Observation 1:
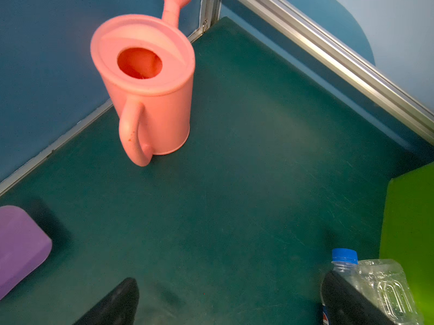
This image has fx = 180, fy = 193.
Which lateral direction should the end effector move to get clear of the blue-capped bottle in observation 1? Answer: left
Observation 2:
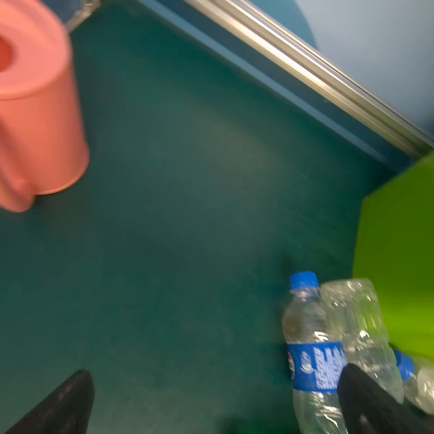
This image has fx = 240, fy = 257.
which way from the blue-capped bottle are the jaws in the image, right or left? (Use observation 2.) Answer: left
